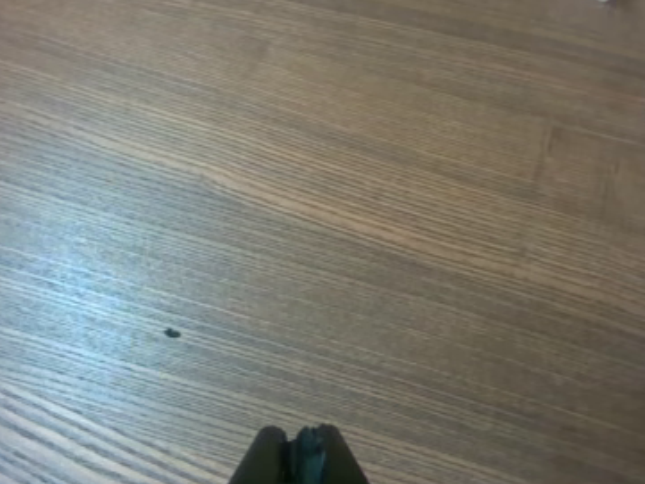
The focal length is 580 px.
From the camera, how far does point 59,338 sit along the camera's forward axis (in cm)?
25.9

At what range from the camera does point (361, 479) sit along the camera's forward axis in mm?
73

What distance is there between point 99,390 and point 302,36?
0.219 metres

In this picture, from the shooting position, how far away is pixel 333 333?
26.6 centimetres

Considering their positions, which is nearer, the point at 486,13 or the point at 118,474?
the point at 118,474

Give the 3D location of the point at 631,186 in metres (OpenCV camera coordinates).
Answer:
(0.160, -0.029, 0.305)

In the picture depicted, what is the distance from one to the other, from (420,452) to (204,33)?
25.1 cm

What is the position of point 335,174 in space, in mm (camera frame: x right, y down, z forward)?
(6, -35, 299)

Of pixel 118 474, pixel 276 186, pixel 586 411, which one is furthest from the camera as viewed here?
pixel 276 186

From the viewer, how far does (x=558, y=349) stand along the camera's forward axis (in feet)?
0.881

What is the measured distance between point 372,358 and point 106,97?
0.197 meters

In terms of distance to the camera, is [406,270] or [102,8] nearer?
[406,270]

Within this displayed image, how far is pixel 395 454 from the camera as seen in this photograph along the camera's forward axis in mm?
247

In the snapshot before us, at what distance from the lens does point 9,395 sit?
0.248 m

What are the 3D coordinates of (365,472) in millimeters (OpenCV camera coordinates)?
(18, 97, 244)

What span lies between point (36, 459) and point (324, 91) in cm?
22.7

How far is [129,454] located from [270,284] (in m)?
0.096

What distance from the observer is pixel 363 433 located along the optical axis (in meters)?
0.250

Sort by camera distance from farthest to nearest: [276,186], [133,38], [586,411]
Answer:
[133,38]
[276,186]
[586,411]

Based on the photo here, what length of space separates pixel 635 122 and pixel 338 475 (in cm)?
31.4

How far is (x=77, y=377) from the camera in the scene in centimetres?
25.2

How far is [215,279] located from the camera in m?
0.273

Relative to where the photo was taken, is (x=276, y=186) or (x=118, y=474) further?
(x=276, y=186)
